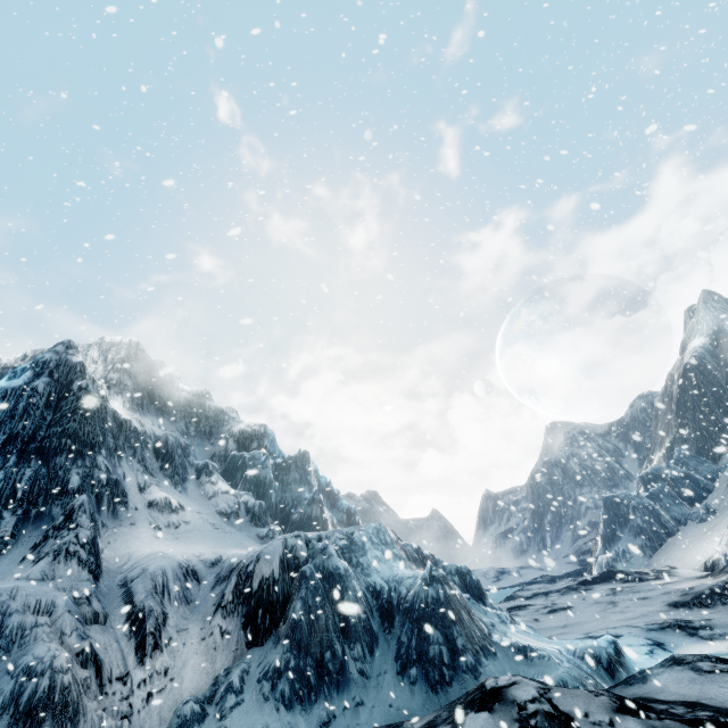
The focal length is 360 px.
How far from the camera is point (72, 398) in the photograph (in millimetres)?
20594

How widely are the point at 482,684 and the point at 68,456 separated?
68.8 ft

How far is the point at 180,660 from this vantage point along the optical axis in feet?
32.2

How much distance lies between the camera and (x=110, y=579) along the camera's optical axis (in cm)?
1237

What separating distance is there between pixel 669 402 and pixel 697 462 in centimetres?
1193

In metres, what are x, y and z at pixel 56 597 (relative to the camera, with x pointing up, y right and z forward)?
(-6.06, -7.97, 9.43)

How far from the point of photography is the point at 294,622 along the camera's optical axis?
10.5m

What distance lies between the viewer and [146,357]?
3859 cm

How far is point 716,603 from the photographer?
612 inches

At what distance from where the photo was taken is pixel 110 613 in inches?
410

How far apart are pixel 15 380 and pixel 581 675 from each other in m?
28.5

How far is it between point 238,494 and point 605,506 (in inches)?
1540

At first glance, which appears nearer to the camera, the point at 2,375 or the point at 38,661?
the point at 38,661

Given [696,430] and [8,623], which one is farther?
[696,430]

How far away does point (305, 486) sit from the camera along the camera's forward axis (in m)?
31.2

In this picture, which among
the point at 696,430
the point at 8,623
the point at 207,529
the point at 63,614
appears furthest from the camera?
the point at 696,430

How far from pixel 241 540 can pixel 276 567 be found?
9.99 meters

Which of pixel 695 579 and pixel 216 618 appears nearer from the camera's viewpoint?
pixel 216 618

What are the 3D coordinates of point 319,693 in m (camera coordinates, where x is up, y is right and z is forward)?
(-8.27, -1.13, 9.14)

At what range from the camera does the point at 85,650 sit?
8500 mm

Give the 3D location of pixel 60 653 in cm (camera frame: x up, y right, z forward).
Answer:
(-603, -632, 759)

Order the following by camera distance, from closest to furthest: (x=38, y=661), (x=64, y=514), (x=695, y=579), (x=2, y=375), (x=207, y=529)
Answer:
1. (x=38, y=661)
2. (x=64, y=514)
3. (x=207, y=529)
4. (x=695, y=579)
5. (x=2, y=375)

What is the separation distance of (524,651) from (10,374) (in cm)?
2821
